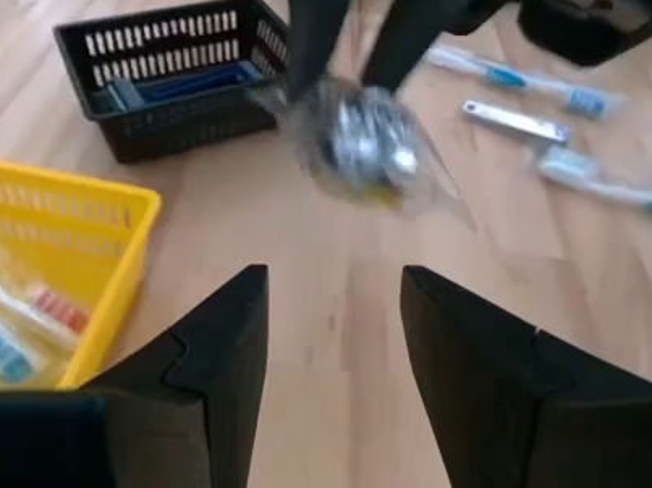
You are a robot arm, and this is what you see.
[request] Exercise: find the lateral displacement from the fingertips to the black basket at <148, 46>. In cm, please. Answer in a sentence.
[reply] The sideways correction needed to align the end effector with the black basket at <148, 46> is 11.8 cm left.
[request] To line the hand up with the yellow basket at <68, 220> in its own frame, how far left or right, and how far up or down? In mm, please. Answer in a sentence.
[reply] In the gripper's frame, pointing the fingers straight at the yellow basket at <68, 220> calls for a shift of 126 mm left and 46 mm down.
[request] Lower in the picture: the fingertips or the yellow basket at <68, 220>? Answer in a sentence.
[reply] In the picture, the fingertips appear lower than the yellow basket at <68, 220>.
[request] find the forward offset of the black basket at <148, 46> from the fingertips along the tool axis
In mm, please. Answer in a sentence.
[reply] Looking down the gripper's axis, the fingertips are behind the black basket at <148, 46> by 311 mm.
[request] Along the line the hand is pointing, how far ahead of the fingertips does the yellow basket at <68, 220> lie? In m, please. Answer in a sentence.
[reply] To be level with the yellow basket at <68, 220>, the gripper must still advance 0.156 m.
